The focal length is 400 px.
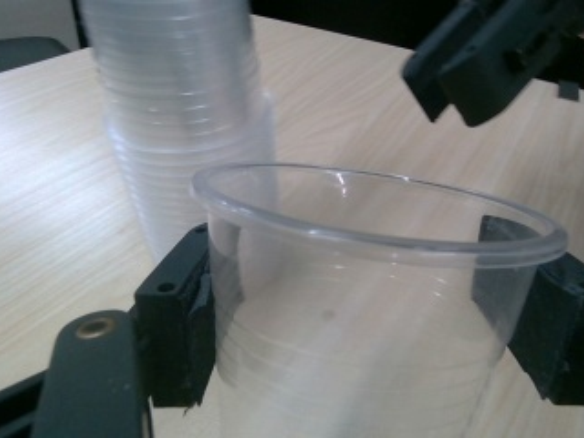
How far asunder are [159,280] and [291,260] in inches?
1.10

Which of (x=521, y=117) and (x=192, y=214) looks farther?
(x=521, y=117)

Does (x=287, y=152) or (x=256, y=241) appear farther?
(x=287, y=152)

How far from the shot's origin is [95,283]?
0.22 metres

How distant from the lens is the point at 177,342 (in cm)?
6.9

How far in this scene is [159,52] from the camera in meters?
0.14

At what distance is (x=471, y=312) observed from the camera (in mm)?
58

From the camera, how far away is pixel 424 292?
5.5 cm

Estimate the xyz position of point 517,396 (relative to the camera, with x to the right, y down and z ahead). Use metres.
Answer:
(0.101, 0.079, 0.169)

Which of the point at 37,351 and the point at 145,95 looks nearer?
the point at 145,95

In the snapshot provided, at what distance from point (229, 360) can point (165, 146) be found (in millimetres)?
103

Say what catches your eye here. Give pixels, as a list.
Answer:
- single clear cup [371,302]

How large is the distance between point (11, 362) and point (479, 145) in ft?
1.12

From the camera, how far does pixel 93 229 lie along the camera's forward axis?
25.5 centimetres

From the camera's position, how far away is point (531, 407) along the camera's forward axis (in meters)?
0.17

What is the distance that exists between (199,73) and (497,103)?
0.328 feet

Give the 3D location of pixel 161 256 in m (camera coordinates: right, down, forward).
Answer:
(-0.063, 0.018, 0.198)

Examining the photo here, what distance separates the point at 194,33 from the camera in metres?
0.14
